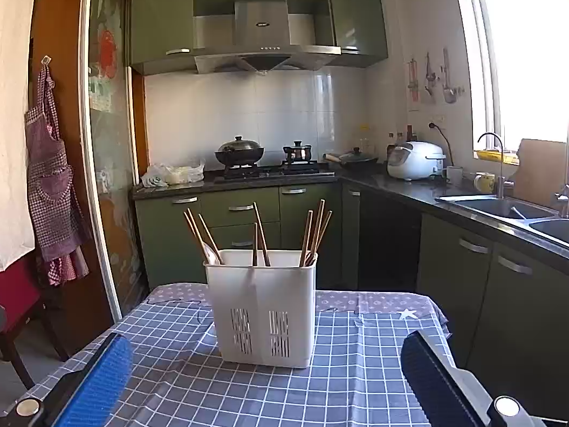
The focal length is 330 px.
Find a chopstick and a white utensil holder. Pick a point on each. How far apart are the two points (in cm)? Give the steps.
Chopstick: pixel (302, 263), depth ≈ 40.7 cm
White utensil holder: pixel (264, 307), depth ≈ 42.4 cm
Gap across the image ≈ 7.5 cm
Depth gap = 42.4 - 40.7 = 1.7 cm
Straight-line distance = √(gap across the image² + depth gap²) = √(7.5² + 1.7²) = 7.7 cm
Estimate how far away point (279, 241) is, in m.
2.074
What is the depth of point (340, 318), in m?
0.571
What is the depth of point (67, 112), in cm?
120.1
